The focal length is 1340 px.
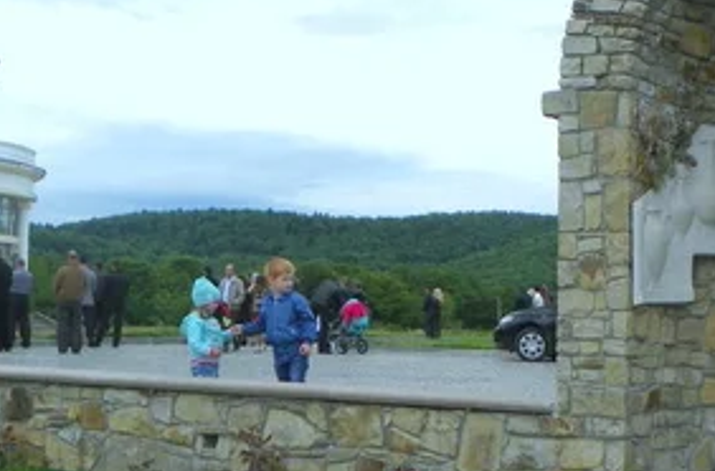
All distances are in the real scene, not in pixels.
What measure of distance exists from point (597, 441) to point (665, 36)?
2625 millimetres

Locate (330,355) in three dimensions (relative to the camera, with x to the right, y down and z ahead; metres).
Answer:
(-0.46, 2.13, 23.71)

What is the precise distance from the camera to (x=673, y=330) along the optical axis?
8653 mm

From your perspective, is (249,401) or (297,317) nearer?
(249,401)

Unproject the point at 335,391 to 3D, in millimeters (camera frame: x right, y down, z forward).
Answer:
(-135, 999, 8588)

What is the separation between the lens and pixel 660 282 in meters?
8.31

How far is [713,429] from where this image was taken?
8906 millimetres

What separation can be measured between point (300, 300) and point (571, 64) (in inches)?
145

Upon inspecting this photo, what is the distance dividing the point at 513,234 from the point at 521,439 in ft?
164

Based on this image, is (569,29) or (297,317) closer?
(569,29)

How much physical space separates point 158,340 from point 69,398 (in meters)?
17.8

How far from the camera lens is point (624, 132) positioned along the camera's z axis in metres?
8.02

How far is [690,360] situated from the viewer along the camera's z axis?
879 cm

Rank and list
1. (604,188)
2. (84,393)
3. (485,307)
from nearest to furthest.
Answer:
(604,188), (84,393), (485,307)

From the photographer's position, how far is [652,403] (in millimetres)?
8329

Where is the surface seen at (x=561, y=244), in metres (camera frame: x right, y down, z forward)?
(1.26, 0.05, 8.19)

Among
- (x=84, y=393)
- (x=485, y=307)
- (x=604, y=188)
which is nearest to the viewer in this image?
(x=604, y=188)

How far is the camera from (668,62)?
854 centimetres

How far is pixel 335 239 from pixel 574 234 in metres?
50.3

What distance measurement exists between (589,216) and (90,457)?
4031 mm

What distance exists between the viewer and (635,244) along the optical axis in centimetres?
806

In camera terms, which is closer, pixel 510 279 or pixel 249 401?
pixel 249 401

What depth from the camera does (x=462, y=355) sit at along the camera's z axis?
24.1 meters
